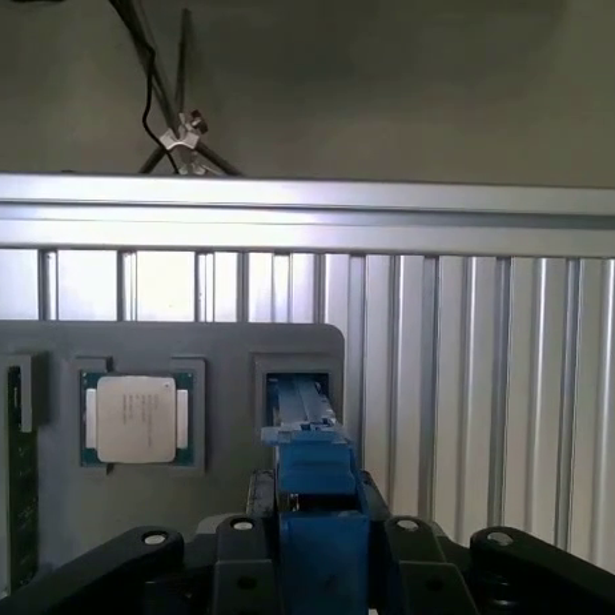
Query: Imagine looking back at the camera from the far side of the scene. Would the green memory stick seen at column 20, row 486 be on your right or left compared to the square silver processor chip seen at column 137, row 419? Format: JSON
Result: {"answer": "right"}
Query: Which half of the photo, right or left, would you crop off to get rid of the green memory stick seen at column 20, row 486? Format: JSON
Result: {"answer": "left"}
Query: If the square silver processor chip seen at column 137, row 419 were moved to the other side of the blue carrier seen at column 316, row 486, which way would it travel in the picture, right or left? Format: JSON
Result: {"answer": "right"}
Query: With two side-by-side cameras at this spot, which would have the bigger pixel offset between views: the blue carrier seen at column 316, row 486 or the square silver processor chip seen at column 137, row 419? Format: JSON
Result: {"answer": "the blue carrier"}
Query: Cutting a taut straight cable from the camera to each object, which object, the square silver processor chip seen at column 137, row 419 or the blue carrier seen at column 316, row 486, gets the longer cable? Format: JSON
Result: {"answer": "the square silver processor chip"}
